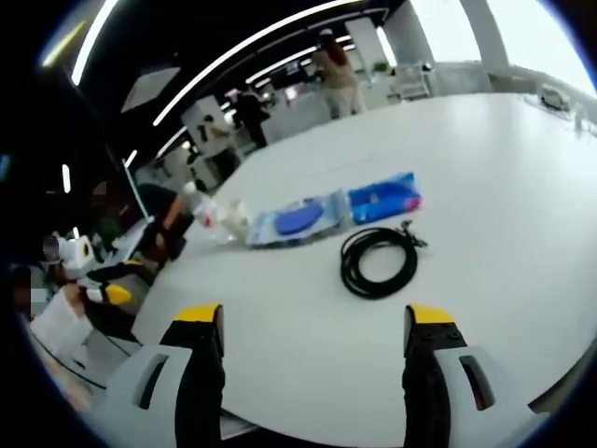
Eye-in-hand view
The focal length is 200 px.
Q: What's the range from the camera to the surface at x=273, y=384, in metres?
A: Around 0.179 metres
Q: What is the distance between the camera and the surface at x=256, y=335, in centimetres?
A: Around 24.7 centimetres
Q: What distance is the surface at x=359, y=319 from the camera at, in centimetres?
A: Around 21.3 centimetres
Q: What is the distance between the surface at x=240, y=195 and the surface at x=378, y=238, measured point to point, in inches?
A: Around 22.3 inches
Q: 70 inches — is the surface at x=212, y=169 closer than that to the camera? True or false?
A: False
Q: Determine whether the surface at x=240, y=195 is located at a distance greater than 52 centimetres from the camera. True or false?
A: True
